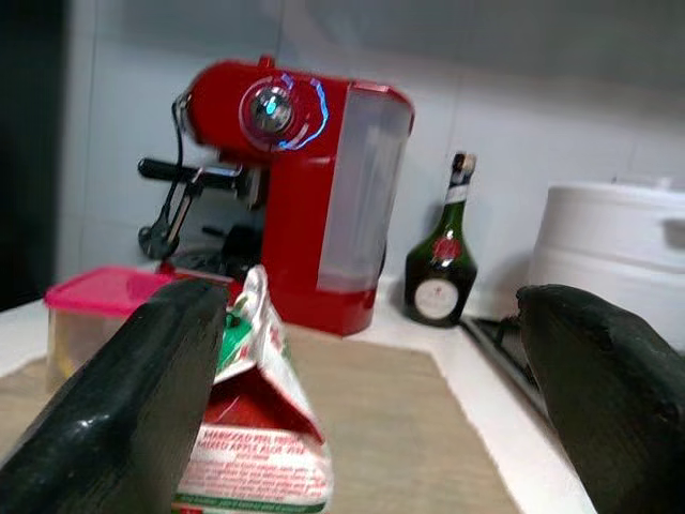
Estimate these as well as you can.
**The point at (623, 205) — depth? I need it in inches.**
17.5 in

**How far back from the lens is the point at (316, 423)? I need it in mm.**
155 mm

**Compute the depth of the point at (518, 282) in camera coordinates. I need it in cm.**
68.9 cm

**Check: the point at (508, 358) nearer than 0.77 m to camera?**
yes

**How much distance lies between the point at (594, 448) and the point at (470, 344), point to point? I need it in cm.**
49.6 cm

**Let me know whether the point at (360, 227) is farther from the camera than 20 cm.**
yes

